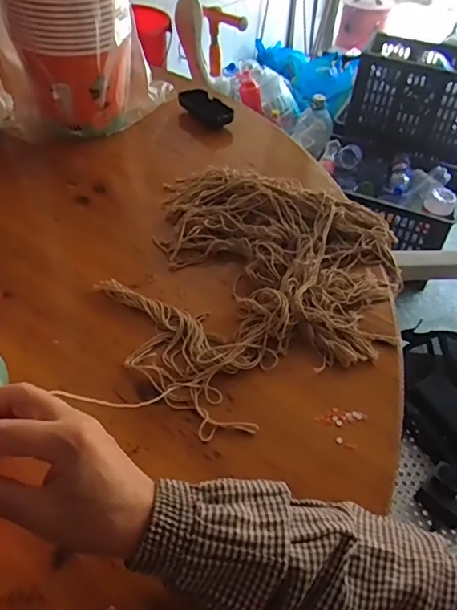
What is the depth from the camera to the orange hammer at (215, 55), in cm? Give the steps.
Edge pixels: (210, 6), (219, 76)
True size parallel to the image plane ~ 22.1 cm
Size in the image = sqrt((219 - 210)**2 + (76 - 6)**2) = 71 px
Focal length ~ 500 px
Distance = focal length * true size / size in the image = 500 * 22.1 / 71 = 155.6 cm
